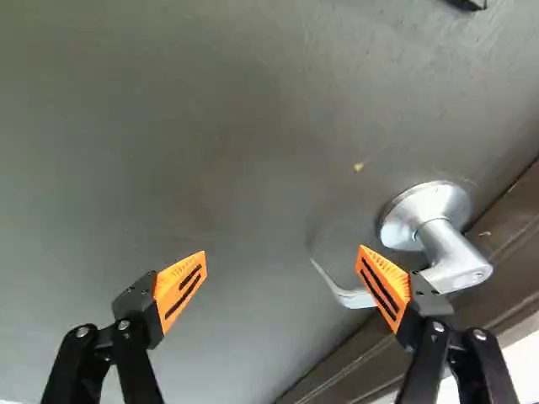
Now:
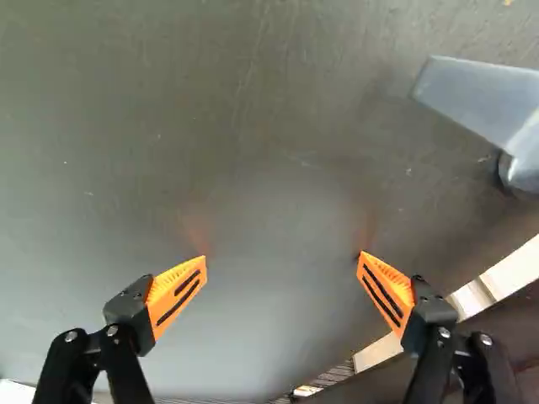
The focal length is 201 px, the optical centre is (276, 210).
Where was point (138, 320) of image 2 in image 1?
on the gripper
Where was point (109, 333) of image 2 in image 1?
on the gripper
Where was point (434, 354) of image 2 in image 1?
on the gripper
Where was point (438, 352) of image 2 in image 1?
on the gripper
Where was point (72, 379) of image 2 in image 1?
on the gripper
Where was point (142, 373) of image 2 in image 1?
on the gripper
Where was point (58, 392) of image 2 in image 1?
on the gripper
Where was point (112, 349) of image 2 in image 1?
on the gripper
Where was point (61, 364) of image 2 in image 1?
on the gripper
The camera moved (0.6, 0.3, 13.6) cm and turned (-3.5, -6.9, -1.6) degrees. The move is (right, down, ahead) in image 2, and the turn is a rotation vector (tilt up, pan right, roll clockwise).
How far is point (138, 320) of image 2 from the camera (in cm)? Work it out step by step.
Same point in image 1: it moves with the camera, so can't triangulate
Estimated depth ≈ 10.6 cm
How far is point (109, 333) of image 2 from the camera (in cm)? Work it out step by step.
Same point in image 1: it moves with the camera, so can't triangulate
Estimated depth ≈ 9.7 cm
